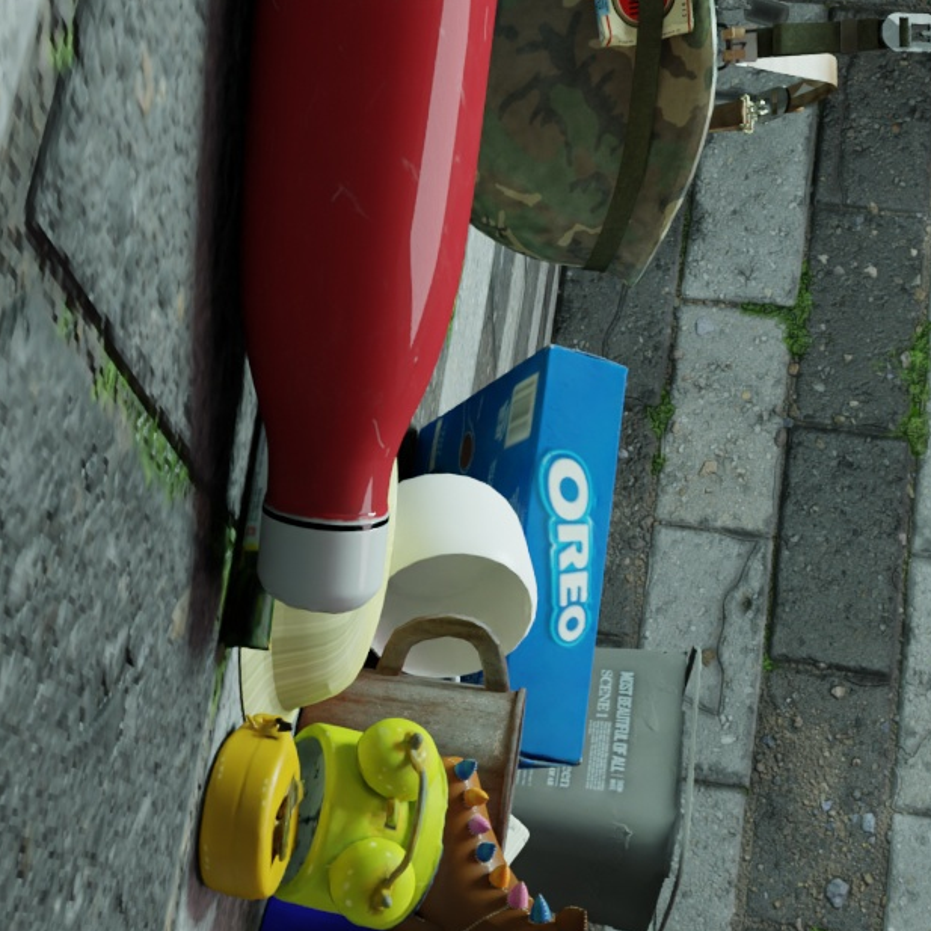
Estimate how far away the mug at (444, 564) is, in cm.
72.8
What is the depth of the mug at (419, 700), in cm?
68.5
